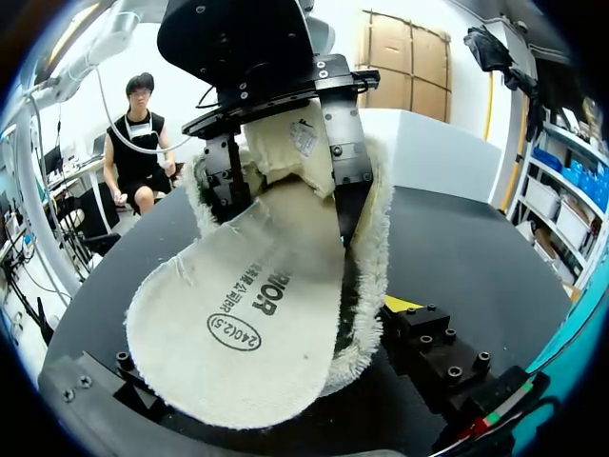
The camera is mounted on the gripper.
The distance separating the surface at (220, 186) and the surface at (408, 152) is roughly 32.2 cm.
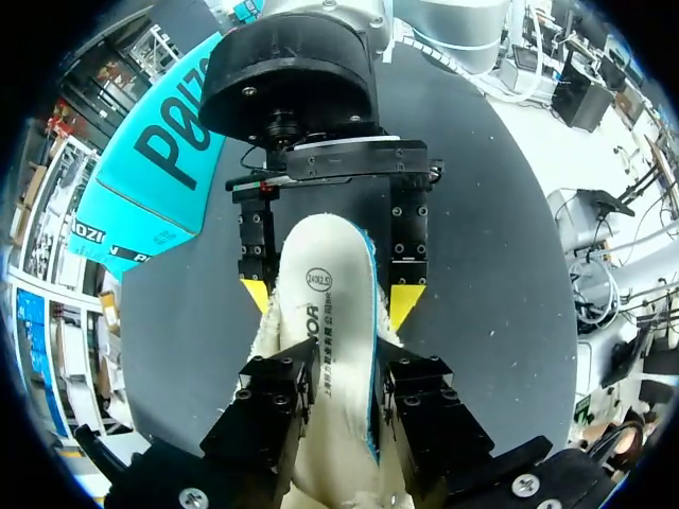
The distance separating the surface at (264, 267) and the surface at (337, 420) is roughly 10.1 cm.
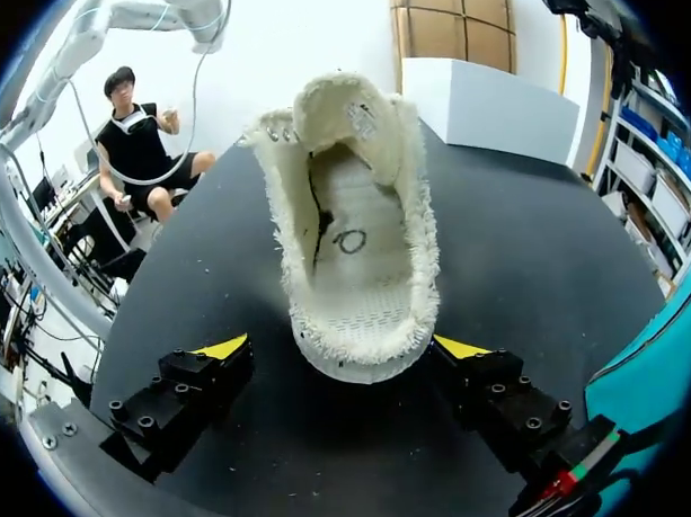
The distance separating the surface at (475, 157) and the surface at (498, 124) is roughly 8.7 cm.
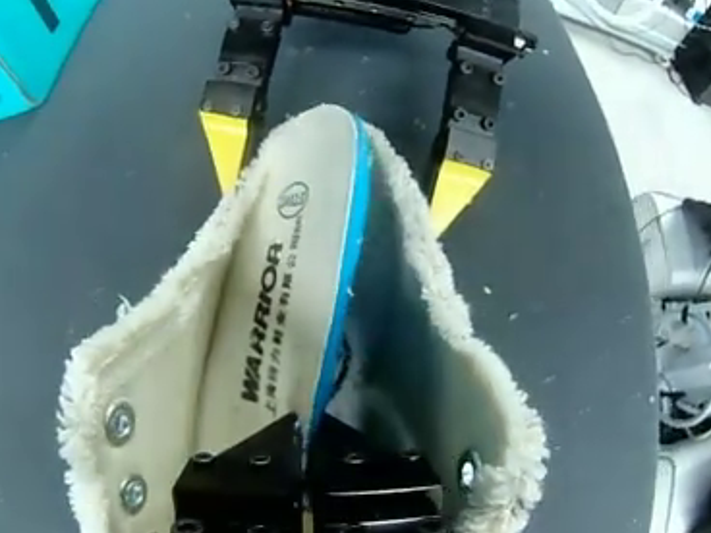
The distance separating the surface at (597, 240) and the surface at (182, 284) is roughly 20.0 cm.
